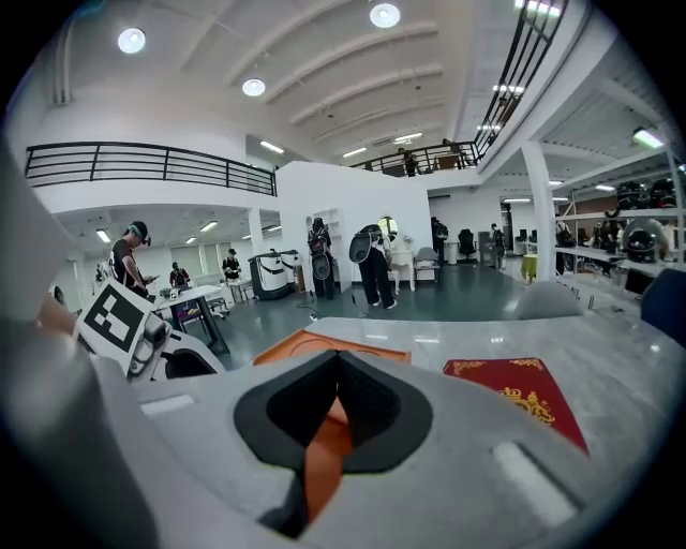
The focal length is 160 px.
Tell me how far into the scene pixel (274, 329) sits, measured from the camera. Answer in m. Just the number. 2.066
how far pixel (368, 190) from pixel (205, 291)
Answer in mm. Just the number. 3402
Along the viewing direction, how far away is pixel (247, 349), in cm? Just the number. 160.2
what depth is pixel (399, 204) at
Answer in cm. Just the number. 312.6
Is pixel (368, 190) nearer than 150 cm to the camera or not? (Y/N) N
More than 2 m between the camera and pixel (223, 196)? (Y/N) Y
